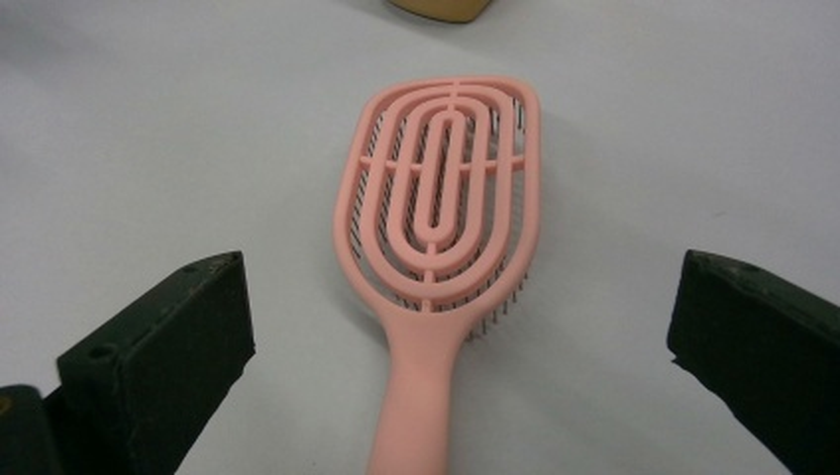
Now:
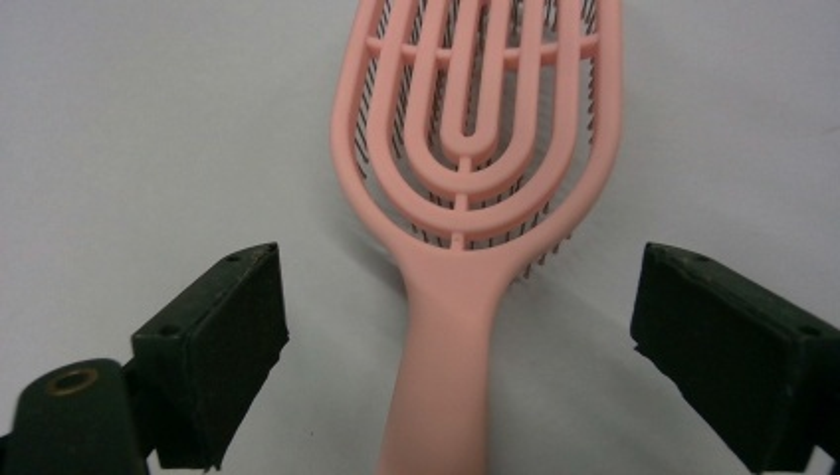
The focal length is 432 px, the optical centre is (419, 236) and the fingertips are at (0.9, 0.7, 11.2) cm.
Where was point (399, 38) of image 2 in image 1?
[383, 156]
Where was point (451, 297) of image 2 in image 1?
[420, 348]
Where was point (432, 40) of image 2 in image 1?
[408, 157]
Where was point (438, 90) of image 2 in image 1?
[413, 194]
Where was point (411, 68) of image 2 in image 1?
[392, 178]
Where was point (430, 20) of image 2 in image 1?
[406, 144]
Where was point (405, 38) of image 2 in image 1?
[388, 156]
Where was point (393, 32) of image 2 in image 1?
[379, 152]
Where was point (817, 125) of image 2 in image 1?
[709, 211]
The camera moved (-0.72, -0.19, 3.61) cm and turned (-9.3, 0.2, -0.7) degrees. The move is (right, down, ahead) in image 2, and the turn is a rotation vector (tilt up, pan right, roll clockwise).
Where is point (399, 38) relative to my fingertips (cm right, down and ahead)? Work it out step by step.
In image 1: (383, 156)
Lens distortion: small
Corrected for the turn = (383, 156) rotated by (9.3, -0.2, 0.7) degrees = (381, 80)
Parallax in y = 80 - 38 = 42 px
Pixels from centre = 80 - 236 = -156 px
Depth = (focal length * move down - pixels from centre * move ahead) / parallax = (432 * (-0.19) - (-156) * 3.61) / 42 = (-82.08 - (-563.16)) / 42 = 481.08 / 42 = 11.5 cm
Right of the camera = (x - centre x) * depth / focal length = (399 - 419) * 11.5 / 432 = -0.5 cm
Down from the camera = (y - centre y) * depth / focal length = (38 - 236) * 11.5 / 432 = -5.3 cm
Offset = (right, down, depth) - fingertips = (-0.5, -5.3, 11.5) - (0.9, 0.7, 11.2) = (-1.4, -6.0, 0.3) cm
Between the fingers? no
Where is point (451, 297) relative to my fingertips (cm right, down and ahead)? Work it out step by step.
In image 1: (420, 348)
Lens distortion: small
Corrected for the turn = (420, 348) rotated by (9.3, -0.2, 0.7) degrees = (418, 276)
Parallax in x = 418 - 451 = -33 px
Pixels from centre = 418 - 419 = -1 px
Depth = (focal length * move right - pixels from centre * move ahead) / parallax = (432 * (-0.72) - (-1) * 3.61) / (-33) = (-311.04 - (-3.61)) / (-33) = -307.43 / (-33) = 9.3 cm
Right of the camera = (x - centre x) * depth / focal length = (451 - 419) * 9.3 / 432 = 0.7 cm
Down from the camera = (y - centre y) * depth / focal length = (297 - 236) * 9.3 / 432 = 1.3 cm
Offset = (right, down, depth) - fingertips = (0.7, 1.3, 9.3) - (0.9, 0.7, 11.2) = (-0.2, 0.6, -1.9) cm
Between the fingers? yes
